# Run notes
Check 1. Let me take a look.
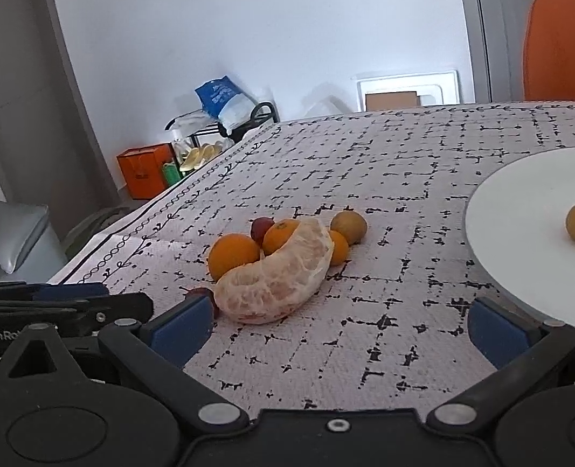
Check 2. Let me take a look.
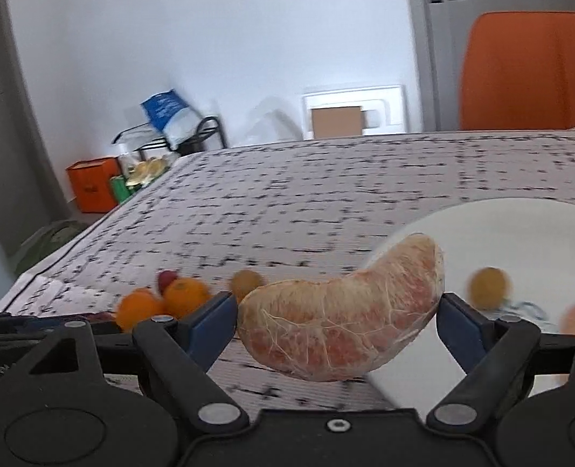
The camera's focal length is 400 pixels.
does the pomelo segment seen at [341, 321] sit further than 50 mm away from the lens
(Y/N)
Y.
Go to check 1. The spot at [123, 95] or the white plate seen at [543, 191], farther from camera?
spot at [123, 95]
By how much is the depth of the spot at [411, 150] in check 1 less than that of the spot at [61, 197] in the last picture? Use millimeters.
2117
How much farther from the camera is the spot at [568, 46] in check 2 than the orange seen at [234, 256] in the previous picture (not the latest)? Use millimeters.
310
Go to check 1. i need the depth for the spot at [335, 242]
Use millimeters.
274
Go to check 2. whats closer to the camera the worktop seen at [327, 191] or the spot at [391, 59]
worktop seen at [327, 191]
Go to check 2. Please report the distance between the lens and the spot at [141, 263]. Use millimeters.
375
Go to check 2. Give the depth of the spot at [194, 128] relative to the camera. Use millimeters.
1937
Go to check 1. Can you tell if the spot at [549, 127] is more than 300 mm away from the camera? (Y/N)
Y.
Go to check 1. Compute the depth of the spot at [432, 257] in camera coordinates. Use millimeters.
259
